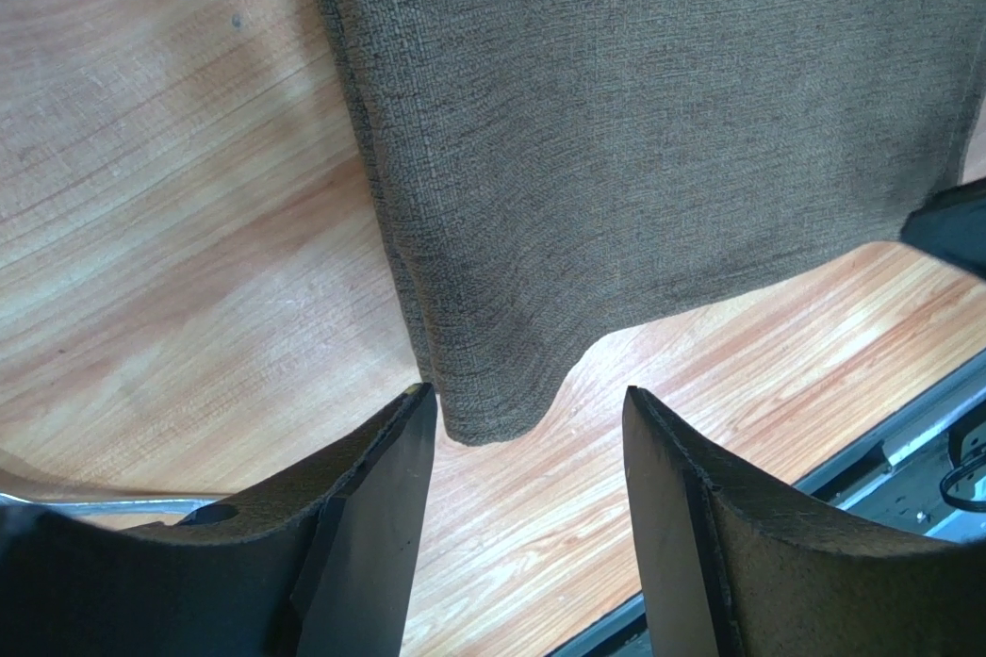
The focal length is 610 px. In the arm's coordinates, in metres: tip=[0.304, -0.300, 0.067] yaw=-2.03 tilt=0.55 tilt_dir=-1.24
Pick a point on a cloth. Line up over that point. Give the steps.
Cloth: pixel (647, 139)
Where the gripper would land: (485, 340)
Offset right in the picture ≈ 0.061 m
Offset up in the picture ≈ 0.049 m
Picture right, in the arm's axes = (cos(yaw), sin(yaw)) = (cos(-2.03), sin(-2.03)) = (-0.443, -0.896)
Picture up, in the arm's axes = (-sin(yaw), cos(yaw)) = (0.896, -0.443)
Move = offset right × picture right + offset up × picture up = 0.061 × (-0.443, -0.896) + 0.049 × (0.896, -0.443) = (0.017, -0.076) m
Target = tip + move = (0.304, -0.300) + (0.017, -0.076) = (0.321, -0.376) m
Length of the move = √(0.017² + (-0.076)²) = 0.078 m
Lined up already (within 0.02 m)? 0.078 ≥ 0.02, so no
